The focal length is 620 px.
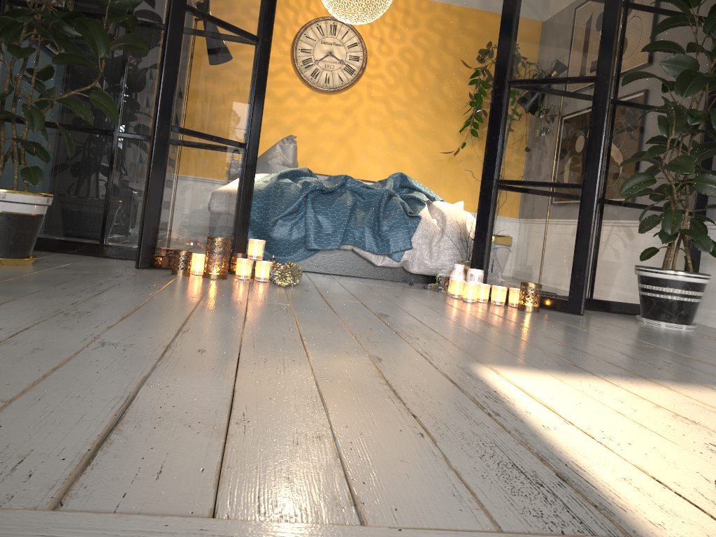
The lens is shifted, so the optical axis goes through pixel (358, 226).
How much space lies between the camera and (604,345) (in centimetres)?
223

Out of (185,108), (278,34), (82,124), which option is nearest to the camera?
(185,108)

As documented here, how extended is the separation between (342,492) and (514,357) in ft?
3.72

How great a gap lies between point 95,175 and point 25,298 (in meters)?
1.52

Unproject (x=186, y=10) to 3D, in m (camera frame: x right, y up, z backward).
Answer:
(-0.78, 0.98, -2.82)

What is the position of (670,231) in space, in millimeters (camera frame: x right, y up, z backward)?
(1521, -27, -3013)

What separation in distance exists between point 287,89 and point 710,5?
3.57 m

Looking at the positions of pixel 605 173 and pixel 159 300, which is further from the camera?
pixel 605 173

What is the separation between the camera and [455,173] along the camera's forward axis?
244 inches

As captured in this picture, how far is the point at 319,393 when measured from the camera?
1.17 m

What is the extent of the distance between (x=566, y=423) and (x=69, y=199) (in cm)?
276

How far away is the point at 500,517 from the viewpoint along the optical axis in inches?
28.5

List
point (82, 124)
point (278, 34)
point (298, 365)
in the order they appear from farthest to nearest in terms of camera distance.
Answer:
point (278, 34)
point (82, 124)
point (298, 365)

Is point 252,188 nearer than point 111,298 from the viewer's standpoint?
No

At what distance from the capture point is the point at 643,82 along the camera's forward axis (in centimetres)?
362

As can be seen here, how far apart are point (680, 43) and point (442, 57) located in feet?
9.16

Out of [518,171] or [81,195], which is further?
[518,171]

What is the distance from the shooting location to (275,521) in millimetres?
651

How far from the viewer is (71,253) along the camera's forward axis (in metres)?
3.13

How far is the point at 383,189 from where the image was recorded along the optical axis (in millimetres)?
3961

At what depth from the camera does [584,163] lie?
316 centimetres

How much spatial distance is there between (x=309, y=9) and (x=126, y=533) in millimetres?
5865

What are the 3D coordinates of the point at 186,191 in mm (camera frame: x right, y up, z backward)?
(-812, 166, -2928)
